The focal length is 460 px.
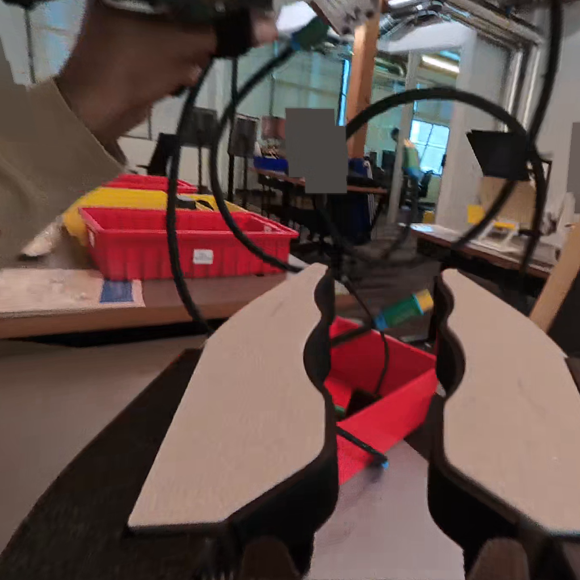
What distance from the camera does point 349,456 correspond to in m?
0.513

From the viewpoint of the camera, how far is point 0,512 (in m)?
0.496

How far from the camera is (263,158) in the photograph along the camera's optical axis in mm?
4315

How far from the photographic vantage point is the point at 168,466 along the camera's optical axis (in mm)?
74

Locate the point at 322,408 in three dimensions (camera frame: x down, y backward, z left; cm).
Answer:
(2.1, -8.0, -0.6)

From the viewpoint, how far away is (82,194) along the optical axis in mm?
354

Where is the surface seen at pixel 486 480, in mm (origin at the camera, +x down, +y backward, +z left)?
(29, -63, -30)

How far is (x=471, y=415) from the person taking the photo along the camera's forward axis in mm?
74

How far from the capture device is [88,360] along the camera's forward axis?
2.620ft

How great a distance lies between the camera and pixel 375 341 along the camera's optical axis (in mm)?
703

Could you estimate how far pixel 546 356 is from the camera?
0.084 metres

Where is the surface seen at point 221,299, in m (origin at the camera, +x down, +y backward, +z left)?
(0.023, -0.930, 0.119)
